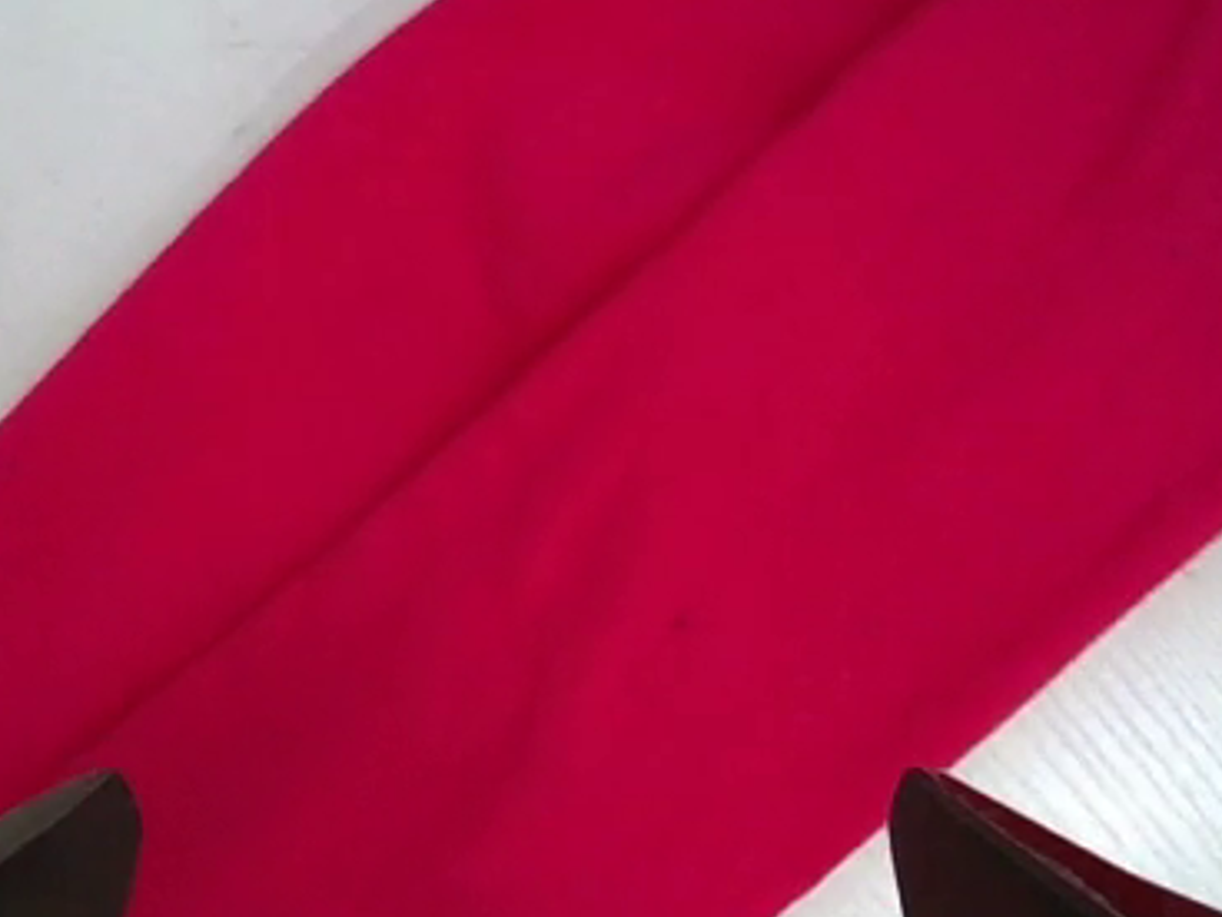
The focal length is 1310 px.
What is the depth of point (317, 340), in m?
0.285
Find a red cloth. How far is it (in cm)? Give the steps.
Location: (748, 333)
Endpoints: (282, 140), (871, 829)
Apparent span = √((871 - 282)² + (829 - 140)²) = 906 px
True span ≈ 19.8 cm
Depth = focal length × true span / apparent span = 1310 × 19.8 / 906 = 28.6 cm
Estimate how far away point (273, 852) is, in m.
0.282
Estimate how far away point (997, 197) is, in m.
0.286
